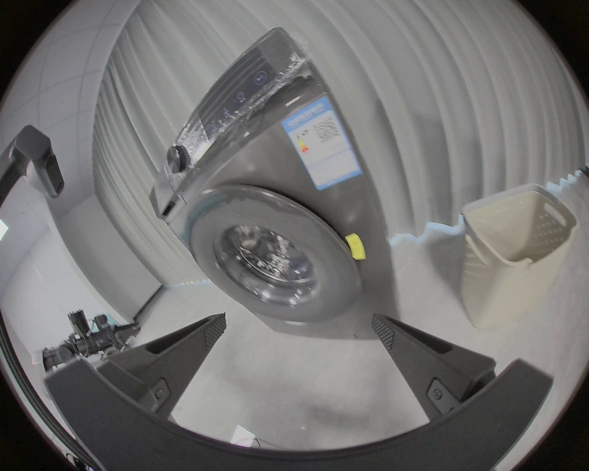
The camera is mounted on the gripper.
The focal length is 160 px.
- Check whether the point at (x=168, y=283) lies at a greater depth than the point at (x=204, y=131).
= yes
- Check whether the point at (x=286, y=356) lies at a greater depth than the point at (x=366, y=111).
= yes
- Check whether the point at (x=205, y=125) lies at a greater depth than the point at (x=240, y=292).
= no
